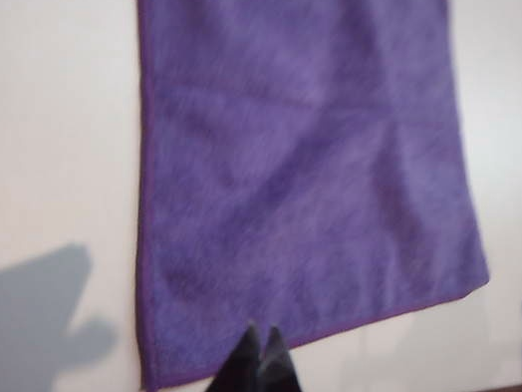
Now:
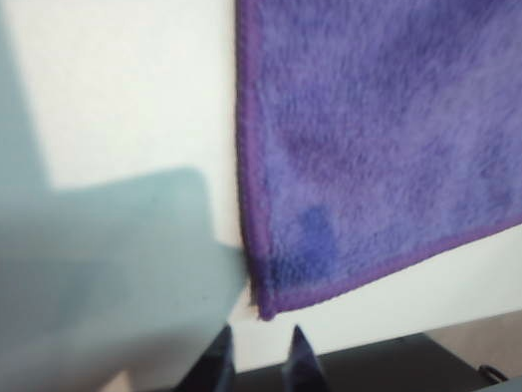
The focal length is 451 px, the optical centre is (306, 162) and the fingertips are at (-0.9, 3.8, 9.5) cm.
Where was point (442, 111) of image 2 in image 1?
[259, 257]
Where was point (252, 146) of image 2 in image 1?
[145, 276]
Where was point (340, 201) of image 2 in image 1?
[200, 315]
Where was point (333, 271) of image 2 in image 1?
[196, 362]
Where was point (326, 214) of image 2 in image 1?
[192, 323]
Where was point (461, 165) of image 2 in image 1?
[280, 292]
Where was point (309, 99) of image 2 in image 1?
[179, 250]
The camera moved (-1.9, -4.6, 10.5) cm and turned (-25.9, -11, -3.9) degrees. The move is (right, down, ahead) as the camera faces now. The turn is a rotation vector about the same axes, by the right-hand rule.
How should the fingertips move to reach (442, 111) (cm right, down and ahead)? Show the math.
In image 1: (259, 257)
Lens distortion: small
With the camera's turn undone = (259, 257) rotated by (25.9, 11, 3.9) degrees = (348, 49)
Disparity in x = 348 - 442 = -94 px
Pixels from centre = 348 - 306 = 42 px
Depth = (focal length · move right - pixels from centre · move ahead) / disparity = (451 · (-1.9) - 42 · 10.5) / (-94) = (-856.9 - 441) / (-94) = -1297.9 / (-94) = 13.8 cm
Right of the camera = (x - centre x) · depth / focal length = (442 - 306) · 13.8 / 451 = 4.2 cm
Down from the camera = (y - centre y) · depth / focal length = (111 - 162) · 13.8 / 451 = -1.6 cm
Offset = (right, down, depth) - fingertips = (4.2, -1.6, 13.8) - (-0.9, 3.8, 9.5) = (5.1, -5.4, 4.3) cm
Is that point where the fingertips would close? no
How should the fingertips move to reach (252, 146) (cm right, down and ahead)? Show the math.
In image 1: (145, 276)
Lens distortion: small
With the camera's turn undone = (145, 276) rotated by (25.9, 11, 3.9) degrees = (239, 60)
Disparity in y = 60 - 146 = -86 px
Pixels from centre = 60 - 162 = -102 px
Depth = (focal length · move down - pixels from centre · move ahead) / disparity = (451 · (-4.6) - (-102) · 10.5) / (-86) = (-2074.6 - (-1071)) / (-86) = -1003.6 / (-86) = 11.7 cm
Right of the camera = (x - centre x) · depth / focal length = (252 - 306) · 11.7 / 451 = -1.4 cm
Down from the camera = (y - centre y) · depth / focal length = (146 - 162) · 11.7 / 451 = -0.4 cm
Offset = (right, down, depth) - fingertips = (-1.4, -0.4, 11.7) - (-0.9, 3.8, 9.5) = (-0.5, -4.2, 2.2) cm
Is that point where the fingertips would close? no
